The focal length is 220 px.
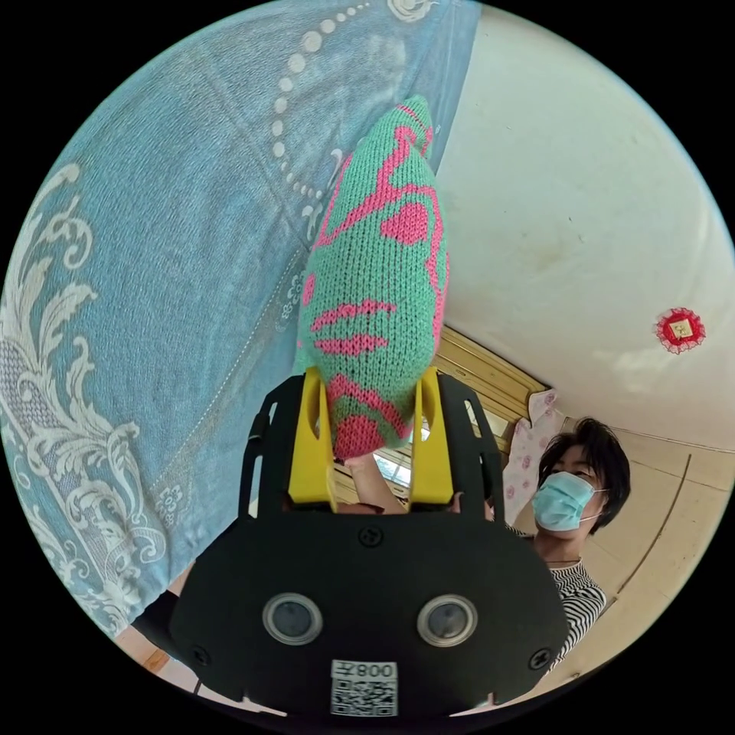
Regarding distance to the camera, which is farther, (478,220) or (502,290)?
(502,290)

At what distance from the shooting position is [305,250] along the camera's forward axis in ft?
0.865

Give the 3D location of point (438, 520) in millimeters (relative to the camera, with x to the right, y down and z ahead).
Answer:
(19, 40, 49)

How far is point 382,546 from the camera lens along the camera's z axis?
45 millimetres

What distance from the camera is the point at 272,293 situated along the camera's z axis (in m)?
0.251

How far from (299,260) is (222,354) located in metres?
0.160

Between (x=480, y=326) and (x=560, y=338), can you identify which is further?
(x=480, y=326)

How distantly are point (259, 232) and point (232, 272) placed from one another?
49 mm

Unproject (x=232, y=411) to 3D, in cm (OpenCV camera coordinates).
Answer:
(-20.1, 5.5, 27.4)

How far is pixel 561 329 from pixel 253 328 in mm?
1468

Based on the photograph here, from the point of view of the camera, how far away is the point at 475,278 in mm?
1004

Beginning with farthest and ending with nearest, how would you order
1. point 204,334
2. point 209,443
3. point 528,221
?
point 528,221 > point 209,443 > point 204,334

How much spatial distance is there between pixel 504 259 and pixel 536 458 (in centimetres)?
195.0

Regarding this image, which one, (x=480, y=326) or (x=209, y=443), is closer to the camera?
(x=209, y=443)

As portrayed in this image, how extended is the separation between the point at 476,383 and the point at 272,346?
6.110 ft

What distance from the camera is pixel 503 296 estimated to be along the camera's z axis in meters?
1.015

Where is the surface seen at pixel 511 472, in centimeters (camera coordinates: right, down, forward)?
(135.3, 94.2, 166.0)

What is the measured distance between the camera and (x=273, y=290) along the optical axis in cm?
24.8

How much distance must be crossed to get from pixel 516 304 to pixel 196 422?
4.546 feet

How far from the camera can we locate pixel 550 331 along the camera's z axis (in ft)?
3.407

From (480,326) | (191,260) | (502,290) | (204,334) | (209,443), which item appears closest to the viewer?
(191,260)

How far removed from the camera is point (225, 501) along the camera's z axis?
1.082ft

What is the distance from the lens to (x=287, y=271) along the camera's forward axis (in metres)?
0.253
